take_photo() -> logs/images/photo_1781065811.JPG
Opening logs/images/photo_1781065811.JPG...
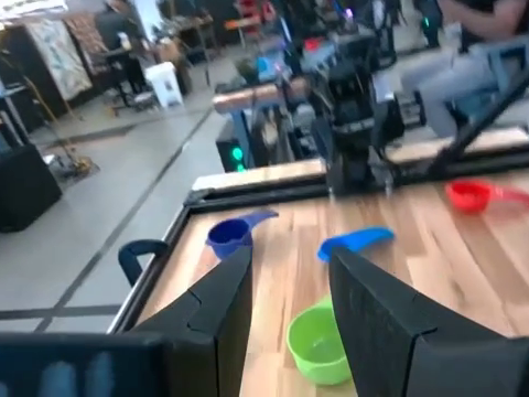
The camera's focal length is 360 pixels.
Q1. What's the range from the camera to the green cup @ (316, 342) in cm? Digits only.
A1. 43.0

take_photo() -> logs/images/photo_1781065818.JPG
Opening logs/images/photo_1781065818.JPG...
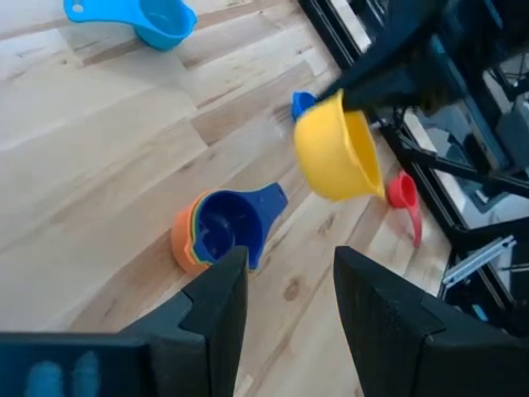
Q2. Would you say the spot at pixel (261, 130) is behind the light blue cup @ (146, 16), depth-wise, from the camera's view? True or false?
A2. true

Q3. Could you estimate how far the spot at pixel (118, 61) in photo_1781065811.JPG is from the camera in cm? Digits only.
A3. 554.2

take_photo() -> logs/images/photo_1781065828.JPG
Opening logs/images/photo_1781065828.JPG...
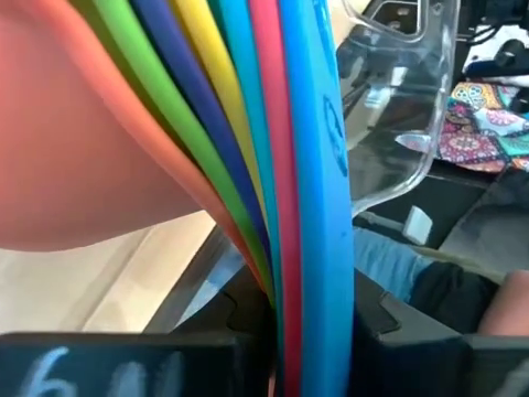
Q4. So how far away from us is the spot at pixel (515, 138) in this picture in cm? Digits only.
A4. 221.7

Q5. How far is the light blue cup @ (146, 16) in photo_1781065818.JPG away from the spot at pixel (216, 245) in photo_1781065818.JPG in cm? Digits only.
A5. 26.3

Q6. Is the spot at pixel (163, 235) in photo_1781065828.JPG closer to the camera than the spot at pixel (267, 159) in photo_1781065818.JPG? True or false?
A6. true

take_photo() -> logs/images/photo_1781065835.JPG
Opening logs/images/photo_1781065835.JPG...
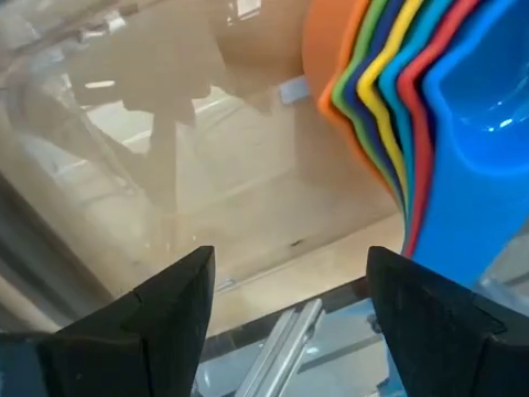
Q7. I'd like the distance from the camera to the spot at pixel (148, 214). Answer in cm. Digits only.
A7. 17.9

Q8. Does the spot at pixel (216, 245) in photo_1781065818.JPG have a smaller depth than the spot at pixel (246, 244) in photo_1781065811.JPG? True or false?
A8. true

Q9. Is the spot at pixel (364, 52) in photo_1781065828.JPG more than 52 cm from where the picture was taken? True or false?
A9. false

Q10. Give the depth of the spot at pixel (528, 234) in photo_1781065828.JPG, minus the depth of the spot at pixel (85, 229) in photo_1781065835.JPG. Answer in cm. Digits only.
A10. 155.9

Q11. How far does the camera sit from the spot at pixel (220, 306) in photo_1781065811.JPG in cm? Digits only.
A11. 6.7

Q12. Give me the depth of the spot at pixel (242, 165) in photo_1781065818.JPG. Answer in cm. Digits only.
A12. 45.0

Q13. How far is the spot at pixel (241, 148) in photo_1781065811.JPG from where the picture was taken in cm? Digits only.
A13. 212.4

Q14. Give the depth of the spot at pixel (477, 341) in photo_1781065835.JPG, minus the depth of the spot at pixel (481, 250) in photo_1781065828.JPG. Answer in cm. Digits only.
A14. -170.8

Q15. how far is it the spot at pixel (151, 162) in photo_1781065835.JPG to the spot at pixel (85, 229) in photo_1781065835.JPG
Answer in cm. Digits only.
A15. 5.1

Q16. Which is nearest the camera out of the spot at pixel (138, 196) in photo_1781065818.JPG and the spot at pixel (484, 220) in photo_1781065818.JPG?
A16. spot at pixel (138, 196) in photo_1781065818.JPG

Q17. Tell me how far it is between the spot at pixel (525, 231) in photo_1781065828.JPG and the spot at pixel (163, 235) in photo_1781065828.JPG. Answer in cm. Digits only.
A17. 207.2

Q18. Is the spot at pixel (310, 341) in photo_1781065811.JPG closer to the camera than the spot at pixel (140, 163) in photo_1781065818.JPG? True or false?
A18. false

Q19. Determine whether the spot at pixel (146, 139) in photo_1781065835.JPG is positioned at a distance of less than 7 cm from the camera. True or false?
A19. false

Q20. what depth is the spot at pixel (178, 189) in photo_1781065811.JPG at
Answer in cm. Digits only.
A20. 313.4

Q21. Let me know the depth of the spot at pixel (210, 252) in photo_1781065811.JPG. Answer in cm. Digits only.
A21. 66.0

